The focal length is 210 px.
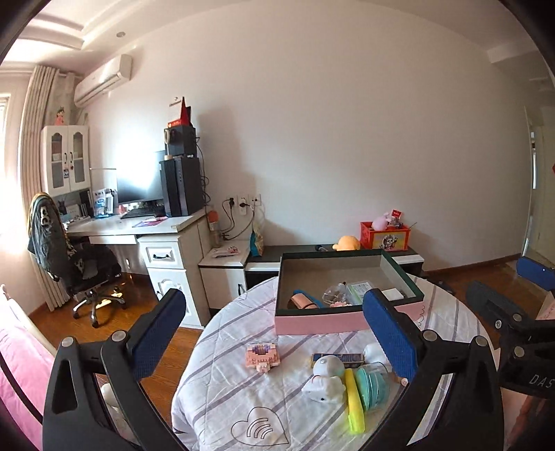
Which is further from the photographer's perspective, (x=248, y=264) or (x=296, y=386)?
(x=248, y=264)

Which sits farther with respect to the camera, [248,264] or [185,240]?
[248,264]

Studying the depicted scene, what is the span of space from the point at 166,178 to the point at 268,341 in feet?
3.877

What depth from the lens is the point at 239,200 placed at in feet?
5.071

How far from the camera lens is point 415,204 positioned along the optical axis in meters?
1.435

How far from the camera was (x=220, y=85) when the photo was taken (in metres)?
1.332

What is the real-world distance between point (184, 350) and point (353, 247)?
1238mm

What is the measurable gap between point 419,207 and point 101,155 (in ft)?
9.794

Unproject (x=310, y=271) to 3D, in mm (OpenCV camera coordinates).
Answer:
(102, 116, 555)

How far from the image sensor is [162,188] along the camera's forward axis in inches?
47.53

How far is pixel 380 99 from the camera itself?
125.8 cm

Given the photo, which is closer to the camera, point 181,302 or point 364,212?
point 181,302

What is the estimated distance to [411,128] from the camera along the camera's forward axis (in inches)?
50.58

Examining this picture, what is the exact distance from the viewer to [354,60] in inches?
46.70

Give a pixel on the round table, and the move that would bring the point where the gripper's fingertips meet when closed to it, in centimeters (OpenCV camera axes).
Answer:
(222, 392), offset (-6.9, 19.3, 9.6)

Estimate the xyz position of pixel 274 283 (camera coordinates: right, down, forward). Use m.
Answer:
(0.005, 0.137, 0.515)

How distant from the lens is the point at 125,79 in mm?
1280

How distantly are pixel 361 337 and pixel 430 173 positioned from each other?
1.664 metres
